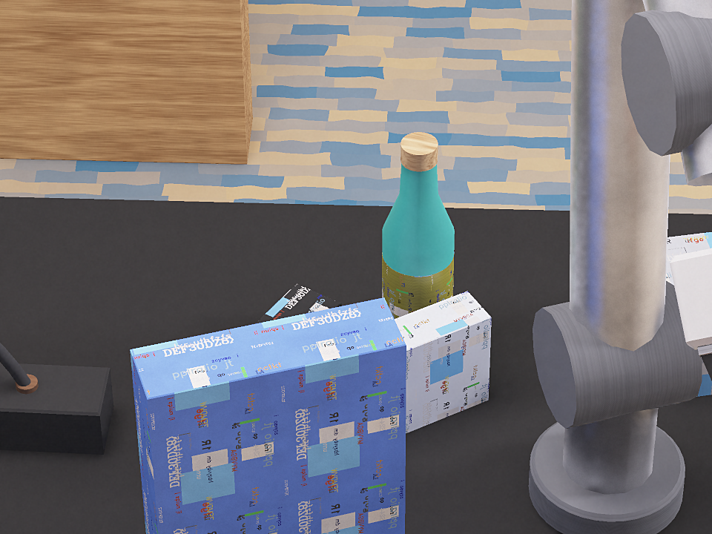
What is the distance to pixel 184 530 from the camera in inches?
73.60

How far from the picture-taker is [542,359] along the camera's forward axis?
2033 mm

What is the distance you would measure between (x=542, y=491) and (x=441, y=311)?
0.18m

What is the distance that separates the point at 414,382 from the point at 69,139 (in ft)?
4.67

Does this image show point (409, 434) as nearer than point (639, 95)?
No

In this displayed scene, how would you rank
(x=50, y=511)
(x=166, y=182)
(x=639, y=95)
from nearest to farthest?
(x=639, y=95)
(x=50, y=511)
(x=166, y=182)

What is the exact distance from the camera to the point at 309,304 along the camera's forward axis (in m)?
2.24

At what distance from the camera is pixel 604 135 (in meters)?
1.87

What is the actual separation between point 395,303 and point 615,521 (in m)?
0.27

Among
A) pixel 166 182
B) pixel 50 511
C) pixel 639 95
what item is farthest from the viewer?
pixel 166 182

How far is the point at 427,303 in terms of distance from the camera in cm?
216.9

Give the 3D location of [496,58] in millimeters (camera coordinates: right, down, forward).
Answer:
(198, -293, 3663)

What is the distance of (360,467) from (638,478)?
290 millimetres

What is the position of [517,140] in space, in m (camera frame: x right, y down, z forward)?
(0.219, -0.171, 3.523)

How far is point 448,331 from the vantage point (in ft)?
6.97

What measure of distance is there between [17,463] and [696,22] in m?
0.75

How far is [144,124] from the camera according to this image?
3.45m

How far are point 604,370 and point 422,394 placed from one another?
229 millimetres

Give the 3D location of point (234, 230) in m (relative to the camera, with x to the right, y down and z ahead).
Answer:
(-0.111, -0.034, 2.373)

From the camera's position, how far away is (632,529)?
2061 millimetres

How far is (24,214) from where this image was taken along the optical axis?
7.847 ft

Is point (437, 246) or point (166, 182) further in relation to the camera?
point (166, 182)
